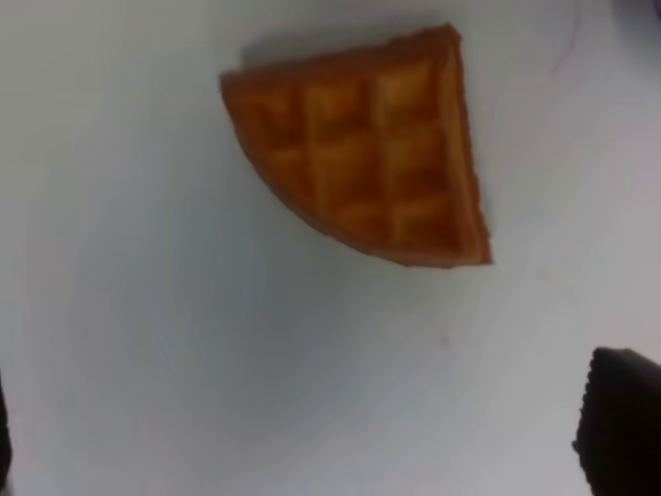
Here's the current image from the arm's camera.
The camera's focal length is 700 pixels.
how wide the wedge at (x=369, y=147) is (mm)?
72 millimetres

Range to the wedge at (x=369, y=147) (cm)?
23.1 centimetres

